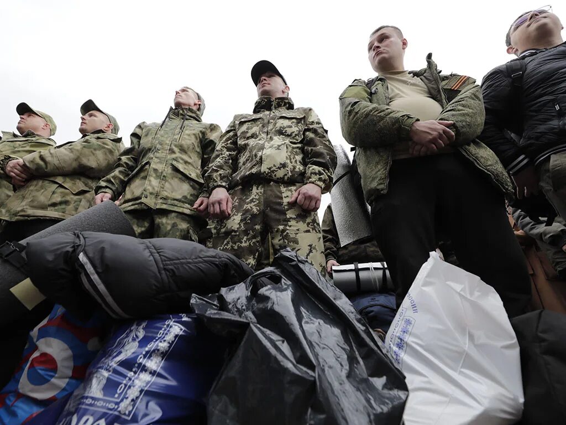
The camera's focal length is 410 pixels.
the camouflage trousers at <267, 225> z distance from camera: 58.8 inches.
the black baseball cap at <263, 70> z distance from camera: 82.7 inches.
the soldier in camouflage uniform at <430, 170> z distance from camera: 51.5 inches.
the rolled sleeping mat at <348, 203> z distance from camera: 85.8 inches.
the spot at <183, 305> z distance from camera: 37.2 inches.
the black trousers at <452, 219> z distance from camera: 50.5 inches.
